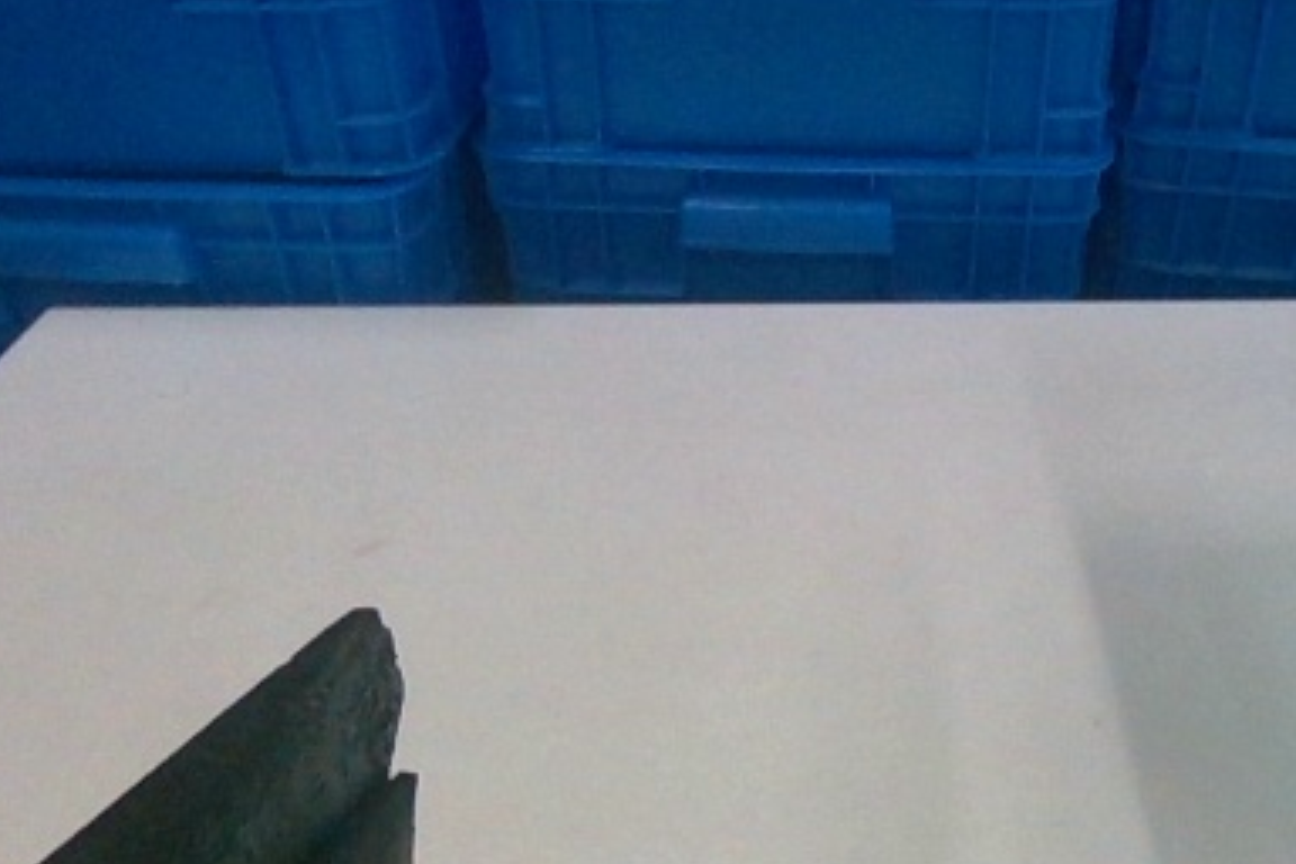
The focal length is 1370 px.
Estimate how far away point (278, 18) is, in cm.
57.7
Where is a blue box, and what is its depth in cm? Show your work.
Location: (663, 227)
Endpoints: (502, 220), (1086, 233)
Apparent span = sqrt((1086 - 502)^2 + (233 - 220)^2) = 584 px
Physical span ≈ 28.8 cm
Distance from the camera = focal length * physical span / apparent span = 1370 * 28.8 / 584 = 67.6 cm
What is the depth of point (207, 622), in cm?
45.1
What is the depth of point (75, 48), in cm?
58.8
